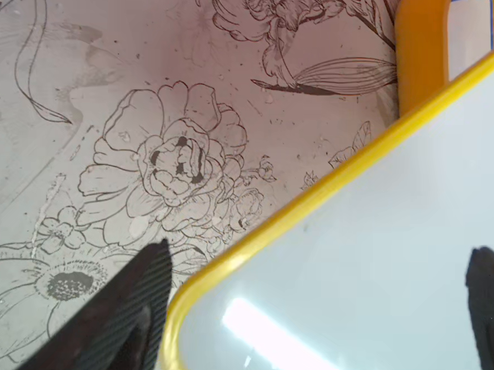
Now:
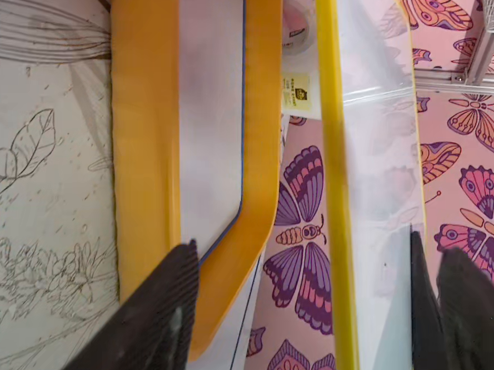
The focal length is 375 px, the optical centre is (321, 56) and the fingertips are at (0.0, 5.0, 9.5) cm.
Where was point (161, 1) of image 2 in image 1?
[434, 48]
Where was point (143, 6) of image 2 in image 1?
[419, 46]
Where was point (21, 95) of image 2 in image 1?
[355, 114]
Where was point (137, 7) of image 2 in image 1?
[414, 47]
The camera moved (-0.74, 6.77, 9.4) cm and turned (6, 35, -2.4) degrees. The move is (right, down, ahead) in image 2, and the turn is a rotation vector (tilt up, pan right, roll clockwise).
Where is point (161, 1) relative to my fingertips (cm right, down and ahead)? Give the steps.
In image 1: (434, 48)
Lens distortion: small
Without the rotation = (434, 48) rotated by (-6, -35, 2.4) degrees = (197, 89)
Shift in y = 89 - 1 = 88 px
Pixels from centre = 89 - 56 = 33 px
Depth = (focal length * move down - pixels from centre * move ahead) / shift = (375 * 6.77 - 33 * 9.4) / 88 = (2538.75 - 310.2) / 88 = 2228.55 / 88 = 25.3 cm
Right of the camera ~ -10.8 cm
Down from the camera ~ -3.4 cm
From the fingertips = (right, down, depth) - fingertips = (-10.8, -3.4, 25.3) - (0.0, 5.0, 9.5) = (-10.8, -8.4, 15.8) cm
Between the fingers? no
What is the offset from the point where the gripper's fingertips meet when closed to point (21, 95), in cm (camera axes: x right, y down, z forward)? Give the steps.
In image 1: (355, 114)
Lens distortion: small
Without the rotation = (355, 114) rotated by (-6, -35, 2.4) degrees = (99, 165)
Shift in x = 99 - 21 = 78 px
Pixels from centre = 99 - 321 = -222 px
Depth = (focal length * move right - pixels from centre * move ahead) / shift = (375 * (-0.74) - (-222) * 9.4) / 78 = (-277.5 - (-2086.8)) / 78 = 1809.3 / 78 = 23.2 cm
Right of the camera = (x - centre x) * depth / focal length = (21 - 321) * 23.2 / 375 = -18.6 cm
Down from the camera = (y - centre y) * depth / focal length = (95 - 56) * 23.2 / 375 = 2.4 cm
From the fingertips = (right, down, depth) - fingertips = (-18.6, 2.4, 23.2) - (0.0, 5.0, 9.5) = (-18.6, -2.6, 13.7) cm
Between the fingers? no
